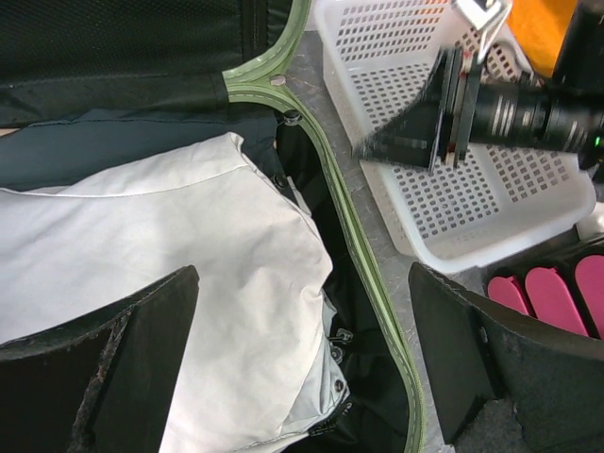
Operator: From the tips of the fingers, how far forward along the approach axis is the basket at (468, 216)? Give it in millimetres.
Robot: 247 millimetres.
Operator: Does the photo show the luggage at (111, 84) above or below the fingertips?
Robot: The luggage at (111, 84) appears above the fingertips in the photo.
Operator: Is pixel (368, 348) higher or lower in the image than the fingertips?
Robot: Pixel (368, 348) is lower in the image.
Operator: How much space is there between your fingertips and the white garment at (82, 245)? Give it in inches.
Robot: Something like 7.7 inches.
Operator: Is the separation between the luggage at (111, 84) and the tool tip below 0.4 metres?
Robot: yes
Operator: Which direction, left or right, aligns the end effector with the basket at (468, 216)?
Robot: Easy: right.
